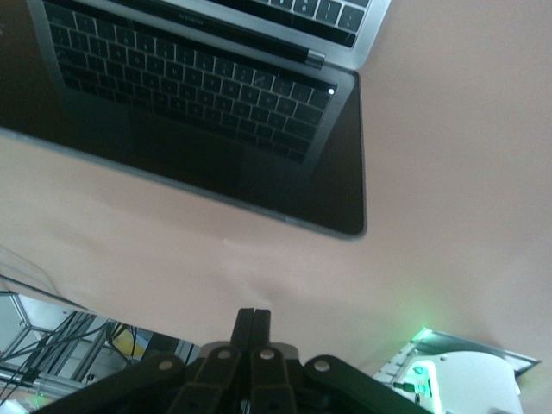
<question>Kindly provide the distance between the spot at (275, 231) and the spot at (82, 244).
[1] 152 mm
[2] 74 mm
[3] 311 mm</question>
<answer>3</answer>
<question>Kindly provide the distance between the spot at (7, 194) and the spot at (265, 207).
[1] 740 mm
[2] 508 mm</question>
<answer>2</answer>
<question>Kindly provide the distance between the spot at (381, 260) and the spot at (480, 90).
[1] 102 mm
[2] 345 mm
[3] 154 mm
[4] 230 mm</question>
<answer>4</answer>
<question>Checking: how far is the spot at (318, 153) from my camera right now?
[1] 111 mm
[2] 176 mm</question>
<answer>2</answer>
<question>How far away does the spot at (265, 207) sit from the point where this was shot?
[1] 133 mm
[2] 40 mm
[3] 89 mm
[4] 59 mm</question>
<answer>1</answer>
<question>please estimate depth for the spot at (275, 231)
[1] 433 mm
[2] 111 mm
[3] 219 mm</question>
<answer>1</answer>
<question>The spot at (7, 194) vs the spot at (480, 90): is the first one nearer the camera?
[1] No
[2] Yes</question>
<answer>1</answer>
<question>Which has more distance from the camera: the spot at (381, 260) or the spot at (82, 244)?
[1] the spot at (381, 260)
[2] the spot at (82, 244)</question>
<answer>2</answer>
